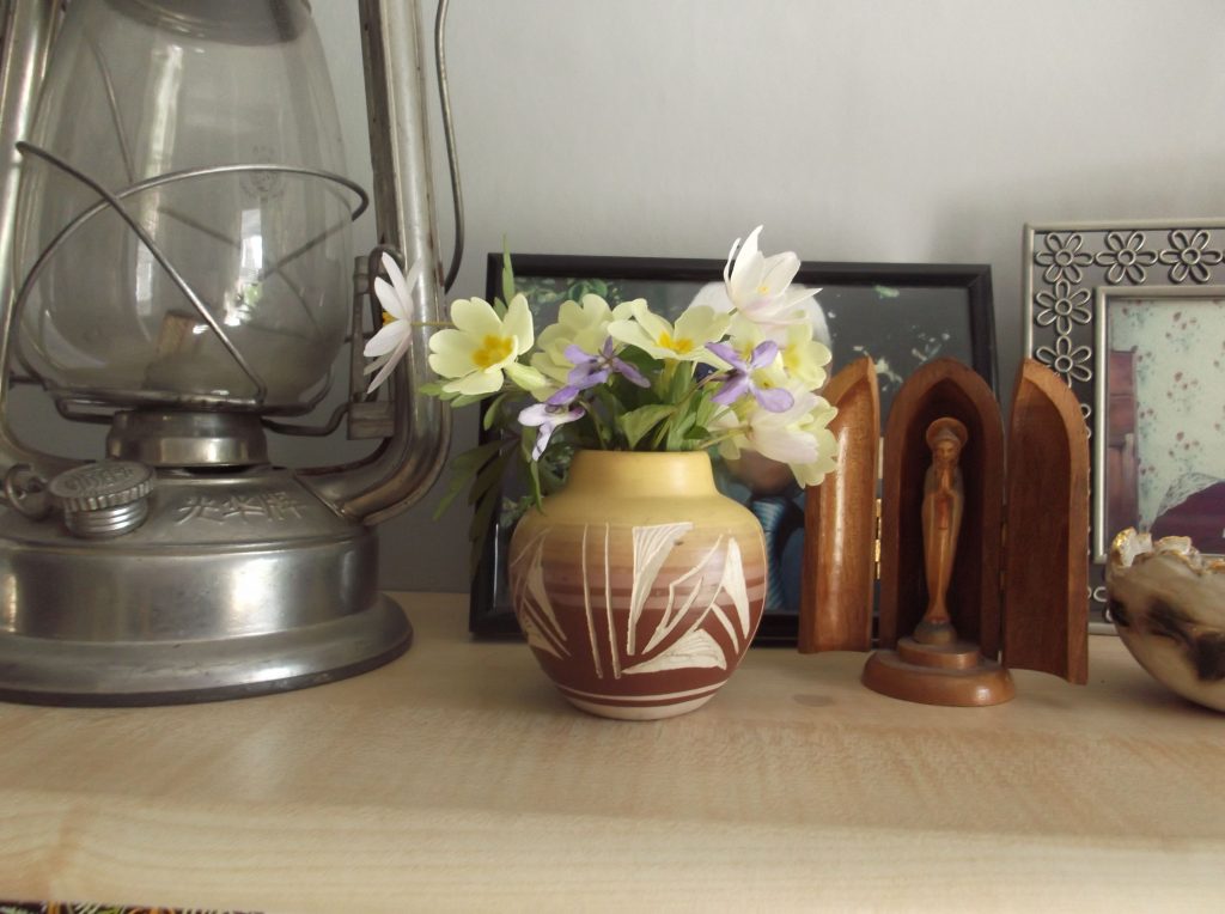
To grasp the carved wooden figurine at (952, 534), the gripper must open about 0.088 metres.
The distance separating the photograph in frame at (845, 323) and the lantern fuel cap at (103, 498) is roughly 0.276 metres.
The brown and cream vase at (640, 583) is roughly 0.075 metres across.
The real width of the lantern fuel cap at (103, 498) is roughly 0.028 metres.
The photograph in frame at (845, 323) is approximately 0.203 metres in width.
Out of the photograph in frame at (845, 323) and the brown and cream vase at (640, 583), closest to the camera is the brown and cream vase.
